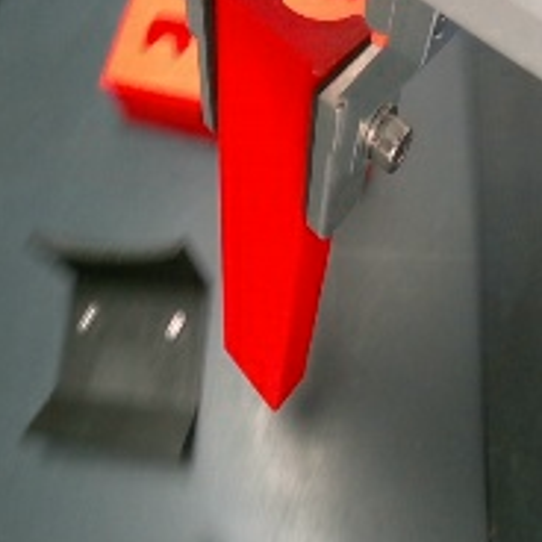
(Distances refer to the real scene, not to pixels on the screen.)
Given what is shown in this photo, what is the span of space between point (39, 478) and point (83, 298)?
10.9 cm

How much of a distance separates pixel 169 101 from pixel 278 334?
0.238 meters

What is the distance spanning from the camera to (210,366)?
1.186ft

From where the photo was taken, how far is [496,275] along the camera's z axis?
0.334 m

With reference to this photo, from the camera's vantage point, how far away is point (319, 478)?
332mm

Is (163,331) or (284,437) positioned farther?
(163,331)

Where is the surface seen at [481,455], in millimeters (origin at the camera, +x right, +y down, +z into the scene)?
(144, 95, 323)

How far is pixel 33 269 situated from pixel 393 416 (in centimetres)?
31.6

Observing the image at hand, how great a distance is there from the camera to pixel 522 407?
30.1cm

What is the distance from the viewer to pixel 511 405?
30.8 centimetres

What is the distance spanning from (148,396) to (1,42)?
0.347m

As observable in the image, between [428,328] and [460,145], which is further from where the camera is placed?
[460,145]

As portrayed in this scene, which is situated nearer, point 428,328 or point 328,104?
point 328,104

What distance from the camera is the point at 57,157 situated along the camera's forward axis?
16.89 inches

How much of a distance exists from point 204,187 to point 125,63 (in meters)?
0.104

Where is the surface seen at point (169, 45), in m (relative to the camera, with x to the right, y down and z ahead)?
(-0.087, -0.144, 0.382)

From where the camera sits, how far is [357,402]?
1.119 ft

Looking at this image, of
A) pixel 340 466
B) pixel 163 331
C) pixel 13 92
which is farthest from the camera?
pixel 13 92

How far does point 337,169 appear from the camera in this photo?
122 mm

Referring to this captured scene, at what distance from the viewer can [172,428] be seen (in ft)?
1.087

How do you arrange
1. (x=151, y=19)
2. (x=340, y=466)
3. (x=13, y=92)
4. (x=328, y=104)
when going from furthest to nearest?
(x=13, y=92), (x=151, y=19), (x=340, y=466), (x=328, y=104)

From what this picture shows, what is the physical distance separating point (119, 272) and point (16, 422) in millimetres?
129

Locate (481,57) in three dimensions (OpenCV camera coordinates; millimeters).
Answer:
(176, -134, 381)
